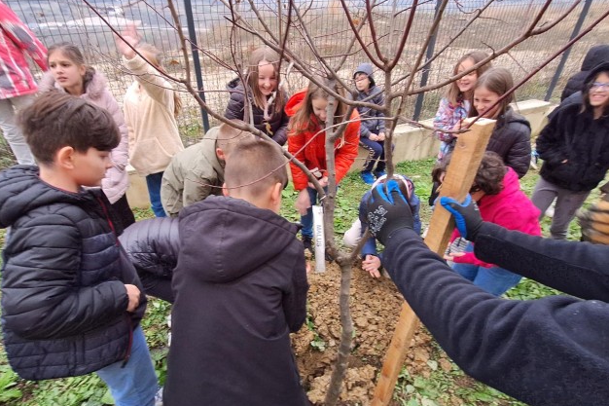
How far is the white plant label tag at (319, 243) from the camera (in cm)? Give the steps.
Opposite edges: (317, 204), (320, 273)
Physical span: about 30.5 cm
Apparent span = sqrt((320 - 317)^2 + (273 - 204)^2) = 69 px
Focal length: about 360 px
Depth = focal length * physical span / apparent span = 360 * 30.5 / 69 = 159.1 cm
